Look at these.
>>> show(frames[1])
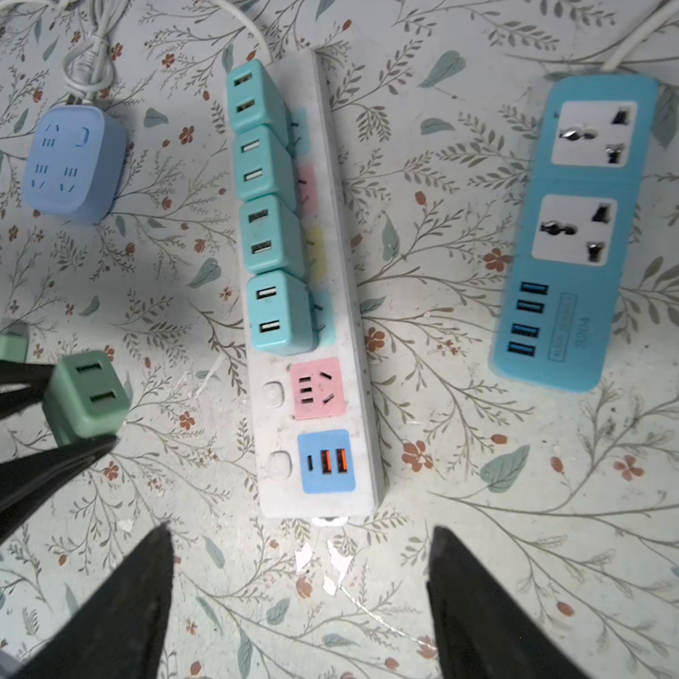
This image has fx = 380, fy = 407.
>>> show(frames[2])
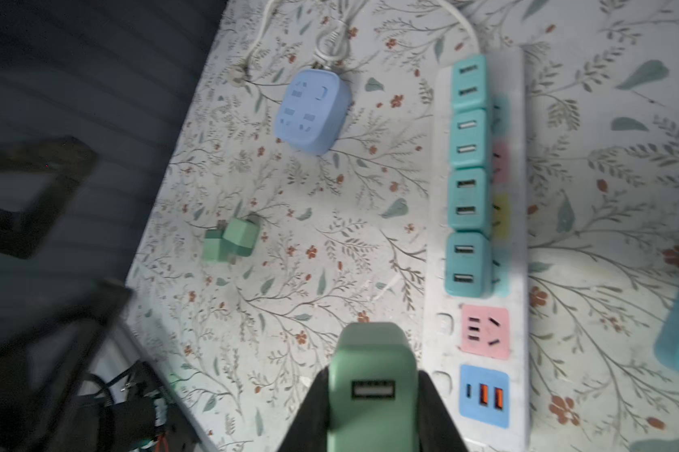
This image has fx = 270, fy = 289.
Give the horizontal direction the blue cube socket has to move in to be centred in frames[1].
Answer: Right
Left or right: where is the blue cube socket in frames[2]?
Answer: Right
